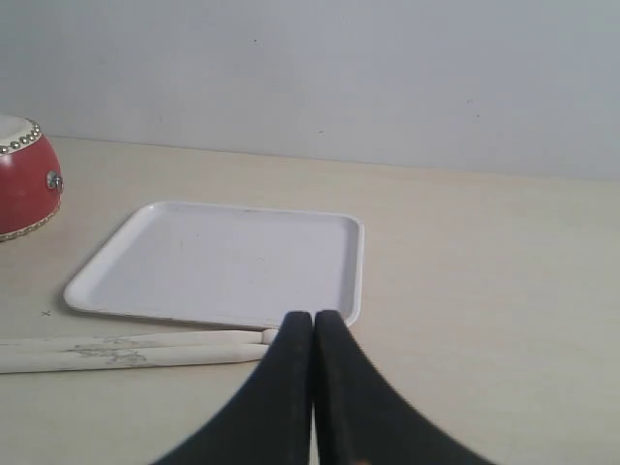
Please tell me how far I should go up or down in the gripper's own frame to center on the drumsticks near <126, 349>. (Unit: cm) down by 15.7
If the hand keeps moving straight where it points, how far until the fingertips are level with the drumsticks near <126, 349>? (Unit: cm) 21.7
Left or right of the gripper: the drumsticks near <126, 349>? left
